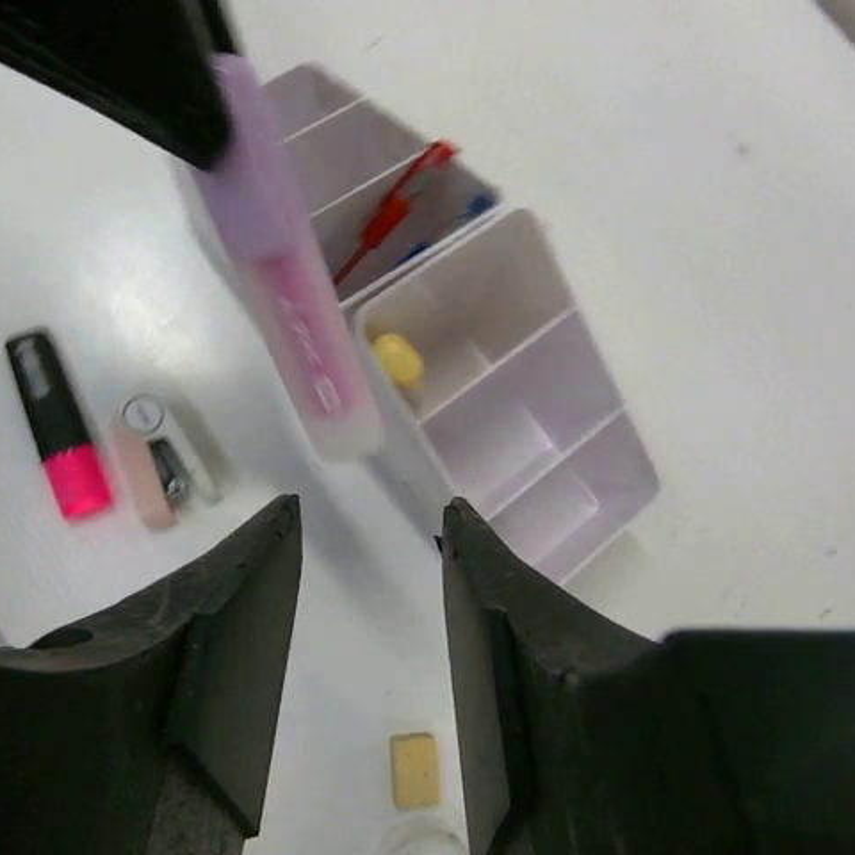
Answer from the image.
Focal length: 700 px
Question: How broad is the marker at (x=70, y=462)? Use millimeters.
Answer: 25 mm.

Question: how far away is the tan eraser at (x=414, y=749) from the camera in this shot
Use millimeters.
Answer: 356 mm.

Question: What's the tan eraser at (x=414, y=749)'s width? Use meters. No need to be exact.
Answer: 0.02 m.

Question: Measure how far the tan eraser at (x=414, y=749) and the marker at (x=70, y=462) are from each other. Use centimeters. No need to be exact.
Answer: 23 cm.

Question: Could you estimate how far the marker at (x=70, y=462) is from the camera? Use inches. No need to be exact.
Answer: 14 in.

